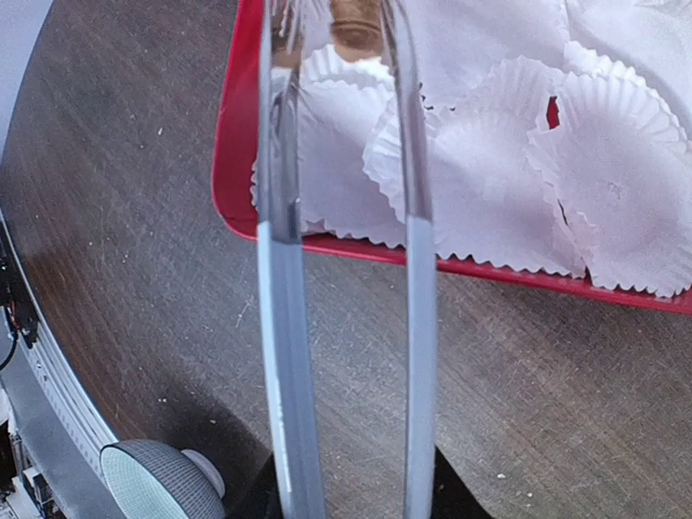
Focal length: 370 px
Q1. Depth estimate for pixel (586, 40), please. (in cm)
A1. Around 9.9 centimetres

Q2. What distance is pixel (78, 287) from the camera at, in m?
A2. Around 0.271 metres

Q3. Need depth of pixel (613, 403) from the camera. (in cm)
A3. Around 12.8 centimetres

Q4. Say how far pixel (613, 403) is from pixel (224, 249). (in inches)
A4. Around 8.4 inches

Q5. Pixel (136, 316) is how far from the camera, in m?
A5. Around 0.236 metres

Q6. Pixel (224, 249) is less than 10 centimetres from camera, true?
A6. No

